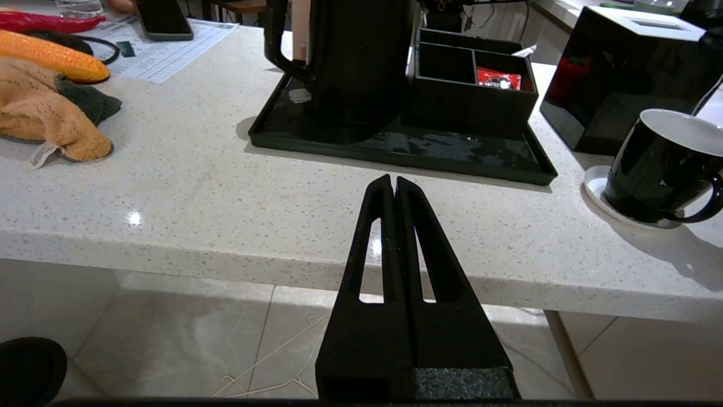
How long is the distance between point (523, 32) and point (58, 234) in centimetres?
181.9

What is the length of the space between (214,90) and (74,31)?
349 millimetres

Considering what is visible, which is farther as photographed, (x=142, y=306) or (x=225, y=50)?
(x=142, y=306)

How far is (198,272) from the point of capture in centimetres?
31.0

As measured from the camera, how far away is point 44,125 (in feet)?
1.113

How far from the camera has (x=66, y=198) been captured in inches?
12.60

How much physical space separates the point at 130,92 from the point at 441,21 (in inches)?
53.22

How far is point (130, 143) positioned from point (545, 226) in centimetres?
44.4

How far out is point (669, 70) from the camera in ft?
1.421

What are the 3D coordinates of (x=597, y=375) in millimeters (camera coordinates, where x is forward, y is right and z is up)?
(1071, 680, -501)

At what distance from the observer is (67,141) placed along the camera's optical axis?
0.332 meters

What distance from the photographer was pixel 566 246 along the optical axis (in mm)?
355

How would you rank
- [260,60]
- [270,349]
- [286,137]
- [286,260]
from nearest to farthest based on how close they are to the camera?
[286,260]
[286,137]
[260,60]
[270,349]

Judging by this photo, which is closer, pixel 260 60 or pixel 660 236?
pixel 660 236

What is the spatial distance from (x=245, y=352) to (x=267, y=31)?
1039mm

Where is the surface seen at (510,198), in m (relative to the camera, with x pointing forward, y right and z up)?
(0.405, 0.160, 0.007)

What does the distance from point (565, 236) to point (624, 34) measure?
0.258 metres

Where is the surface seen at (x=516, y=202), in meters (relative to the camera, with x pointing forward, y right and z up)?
(0.400, 0.165, 0.003)

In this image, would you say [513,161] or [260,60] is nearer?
[513,161]

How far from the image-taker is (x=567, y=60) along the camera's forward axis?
20.78 inches

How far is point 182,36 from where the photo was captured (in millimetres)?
660

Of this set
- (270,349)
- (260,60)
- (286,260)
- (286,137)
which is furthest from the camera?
(270,349)

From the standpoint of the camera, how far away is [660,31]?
0.431 m
